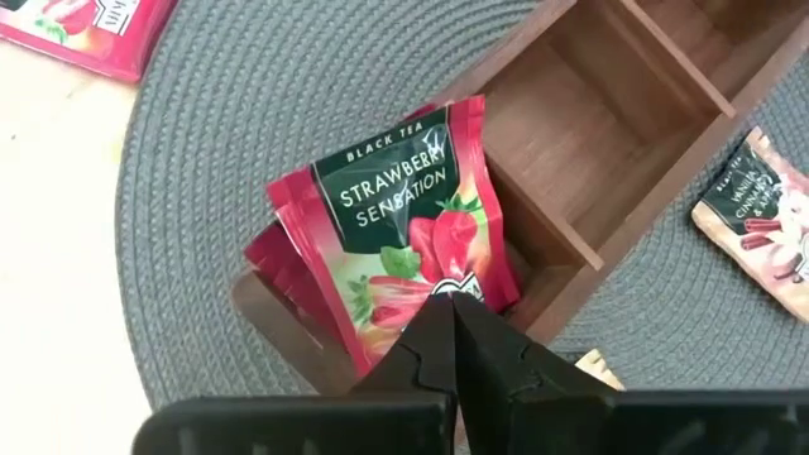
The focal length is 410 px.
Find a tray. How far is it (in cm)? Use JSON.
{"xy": [622, 82], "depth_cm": 16.7}
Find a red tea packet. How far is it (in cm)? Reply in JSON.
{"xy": [388, 214], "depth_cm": 10.6}
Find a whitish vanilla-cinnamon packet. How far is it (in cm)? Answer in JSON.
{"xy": [751, 210], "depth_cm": 18.8}
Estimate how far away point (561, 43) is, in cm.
17.2
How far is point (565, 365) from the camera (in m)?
0.07
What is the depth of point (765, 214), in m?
0.19
